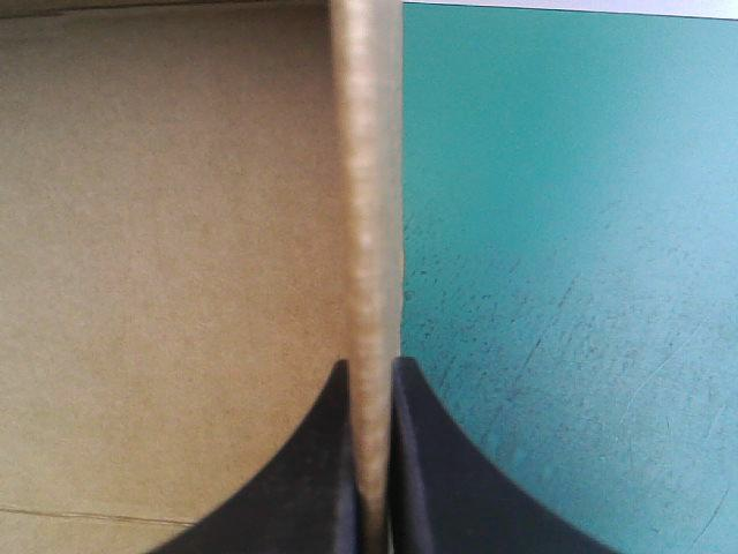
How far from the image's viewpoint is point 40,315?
200 millimetres

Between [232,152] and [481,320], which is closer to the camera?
[232,152]

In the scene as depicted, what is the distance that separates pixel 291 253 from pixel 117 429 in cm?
9.4

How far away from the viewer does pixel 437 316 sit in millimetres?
476

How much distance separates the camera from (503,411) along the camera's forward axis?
42.1 cm

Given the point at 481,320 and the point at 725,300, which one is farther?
the point at 481,320

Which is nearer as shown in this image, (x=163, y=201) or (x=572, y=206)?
(x=163, y=201)

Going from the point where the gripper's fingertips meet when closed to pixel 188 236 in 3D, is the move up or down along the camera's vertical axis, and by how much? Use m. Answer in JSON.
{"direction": "up", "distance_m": 0.037}

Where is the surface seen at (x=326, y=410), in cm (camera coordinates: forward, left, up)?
(9.5, 0.7, -2.7)

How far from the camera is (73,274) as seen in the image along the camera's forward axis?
19.5cm

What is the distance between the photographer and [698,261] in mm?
419

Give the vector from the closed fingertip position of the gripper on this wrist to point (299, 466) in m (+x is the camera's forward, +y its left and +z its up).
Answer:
(-0.043, 0.011, 0.002)

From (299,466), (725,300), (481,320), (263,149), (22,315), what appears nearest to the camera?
(299,466)

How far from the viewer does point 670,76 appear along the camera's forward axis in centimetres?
50.0

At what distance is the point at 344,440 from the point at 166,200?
0.409 ft

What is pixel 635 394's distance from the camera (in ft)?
1.291

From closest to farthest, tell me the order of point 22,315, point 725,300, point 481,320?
point 22,315
point 725,300
point 481,320

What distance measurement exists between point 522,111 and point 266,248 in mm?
422

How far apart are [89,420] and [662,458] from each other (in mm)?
340

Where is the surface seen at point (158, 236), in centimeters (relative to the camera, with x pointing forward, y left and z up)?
(18.8, 6.9, 0.5)

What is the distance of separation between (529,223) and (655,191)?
0.322 feet

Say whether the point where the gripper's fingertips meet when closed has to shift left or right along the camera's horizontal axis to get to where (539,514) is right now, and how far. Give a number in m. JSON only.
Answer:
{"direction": "right", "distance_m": 0.019}

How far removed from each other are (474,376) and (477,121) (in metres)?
0.253

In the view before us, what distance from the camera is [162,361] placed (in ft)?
0.647

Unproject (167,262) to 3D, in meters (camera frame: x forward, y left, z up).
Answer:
(0.189, 0.066, -0.004)

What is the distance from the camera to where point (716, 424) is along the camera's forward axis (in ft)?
1.206

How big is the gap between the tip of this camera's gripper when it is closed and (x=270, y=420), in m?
0.086
